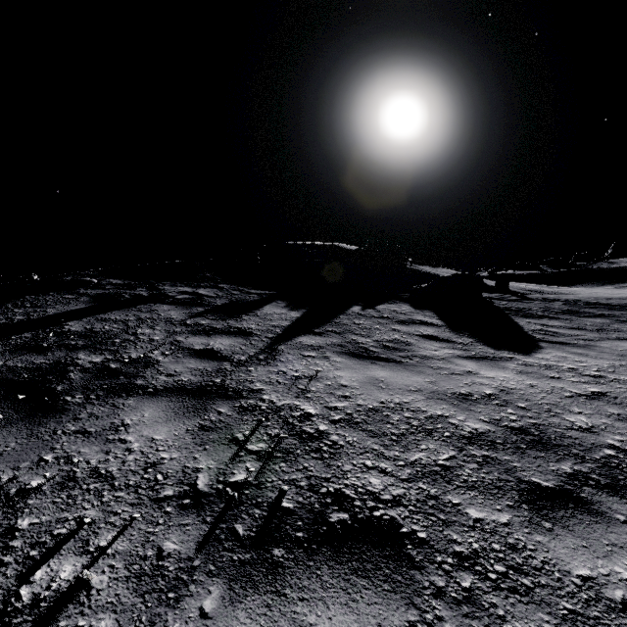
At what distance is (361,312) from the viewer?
7680 millimetres

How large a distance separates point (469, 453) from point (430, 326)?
4600mm

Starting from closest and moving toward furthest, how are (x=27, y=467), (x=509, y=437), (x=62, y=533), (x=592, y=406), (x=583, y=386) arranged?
(x=62, y=533) < (x=27, y=467) < (x=509, y=437) < (x=592, y=406) < (x=583, y=386)

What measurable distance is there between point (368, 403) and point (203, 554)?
2038mm

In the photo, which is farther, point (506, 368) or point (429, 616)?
point (506, 368)

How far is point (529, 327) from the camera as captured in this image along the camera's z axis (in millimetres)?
7430

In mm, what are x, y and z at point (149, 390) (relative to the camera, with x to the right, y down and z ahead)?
(-1793, 840, 3426)

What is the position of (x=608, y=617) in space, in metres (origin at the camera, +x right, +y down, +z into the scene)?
(1.32, 1.36, 1.41)

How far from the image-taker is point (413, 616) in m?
1.40

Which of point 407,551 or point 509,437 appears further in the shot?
point 509,437

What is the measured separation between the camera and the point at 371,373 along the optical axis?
4074 millimetres

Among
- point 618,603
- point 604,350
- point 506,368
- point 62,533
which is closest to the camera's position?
point 618,603

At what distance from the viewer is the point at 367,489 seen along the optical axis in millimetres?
2123

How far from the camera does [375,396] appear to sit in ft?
11.3

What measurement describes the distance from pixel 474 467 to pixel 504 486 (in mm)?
214

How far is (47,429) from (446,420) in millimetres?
3524

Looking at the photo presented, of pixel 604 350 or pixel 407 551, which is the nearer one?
pixel 407 551

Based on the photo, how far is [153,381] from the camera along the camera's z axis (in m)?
3.65

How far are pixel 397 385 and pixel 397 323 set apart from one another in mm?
3339

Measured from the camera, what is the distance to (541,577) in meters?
1.57

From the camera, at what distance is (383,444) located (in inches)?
103

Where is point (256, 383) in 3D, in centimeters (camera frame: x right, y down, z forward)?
(-68, 83, 371)

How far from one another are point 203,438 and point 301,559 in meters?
1.33
